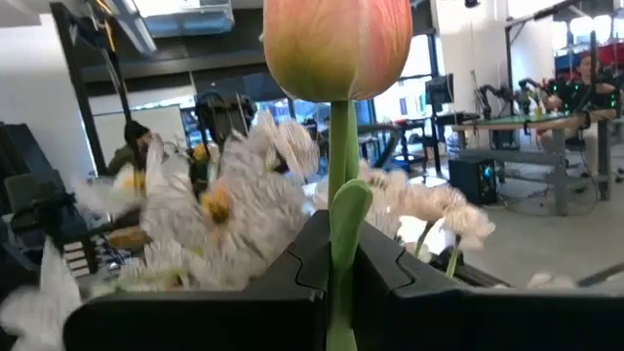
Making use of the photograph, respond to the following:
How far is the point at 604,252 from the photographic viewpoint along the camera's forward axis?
1.988m

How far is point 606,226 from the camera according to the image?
2285mm

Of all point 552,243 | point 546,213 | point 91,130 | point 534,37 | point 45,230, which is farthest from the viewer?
point 534,37

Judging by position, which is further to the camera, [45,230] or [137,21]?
[137,21]

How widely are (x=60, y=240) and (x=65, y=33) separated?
3.024ft

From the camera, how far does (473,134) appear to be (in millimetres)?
3425

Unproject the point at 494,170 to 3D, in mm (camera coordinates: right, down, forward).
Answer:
(1783, -38, 3056)

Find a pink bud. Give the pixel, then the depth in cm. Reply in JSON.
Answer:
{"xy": [335, 44], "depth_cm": 7.8}

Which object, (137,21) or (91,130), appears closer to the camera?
(91,130)

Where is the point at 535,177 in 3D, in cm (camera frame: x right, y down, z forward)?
(206.7, 3.6, 289.0)

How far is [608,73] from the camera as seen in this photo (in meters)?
2.855

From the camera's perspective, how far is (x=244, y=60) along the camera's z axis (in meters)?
3.933

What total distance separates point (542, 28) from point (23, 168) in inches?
202.30

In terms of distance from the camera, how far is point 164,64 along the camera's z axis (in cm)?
367.2

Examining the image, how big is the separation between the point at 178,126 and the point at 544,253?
366.1 centimetres

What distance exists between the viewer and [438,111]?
361.3 centimetres

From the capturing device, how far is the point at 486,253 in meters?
2.235

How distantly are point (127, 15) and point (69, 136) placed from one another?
5.742 feet
